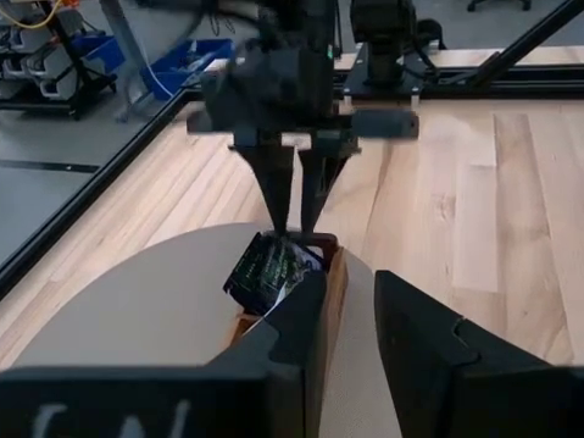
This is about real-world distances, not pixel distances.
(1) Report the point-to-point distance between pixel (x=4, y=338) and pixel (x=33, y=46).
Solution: around 277.2 cm
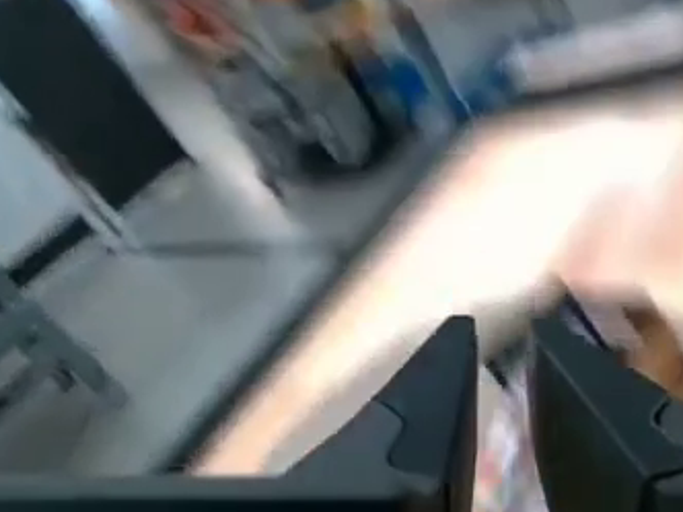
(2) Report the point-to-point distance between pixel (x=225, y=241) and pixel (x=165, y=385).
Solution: around 118.7 cm
